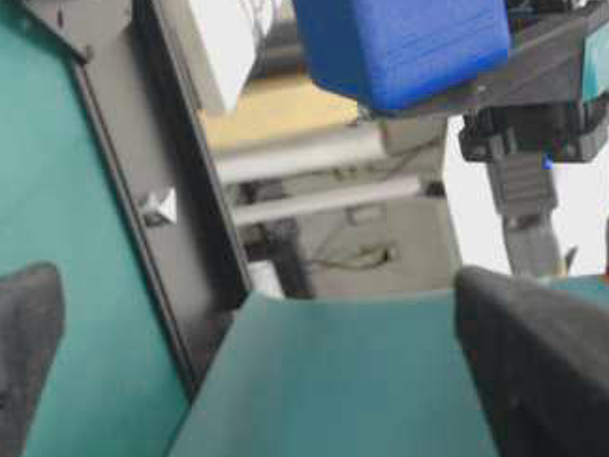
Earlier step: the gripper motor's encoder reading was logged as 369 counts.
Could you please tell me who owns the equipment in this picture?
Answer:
Sorry, the photo can't show that.
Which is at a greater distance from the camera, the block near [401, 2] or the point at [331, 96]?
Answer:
The point at [331, 96].
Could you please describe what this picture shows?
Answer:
A wrist or gripper camera looks over green surfaces with dark gripper fingers at the edges, a blue block-like object and black mechanical parts near the top, and a cluttered background with pale tubes and cables.
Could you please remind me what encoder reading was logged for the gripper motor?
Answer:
The logged encoder reading was 369 counts.
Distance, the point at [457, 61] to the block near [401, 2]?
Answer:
2.3 centimetres.
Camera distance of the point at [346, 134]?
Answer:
210.3 centimetres.
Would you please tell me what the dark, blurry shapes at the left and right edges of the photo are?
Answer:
They appear to be the fingers of the gripper that carries the camera.
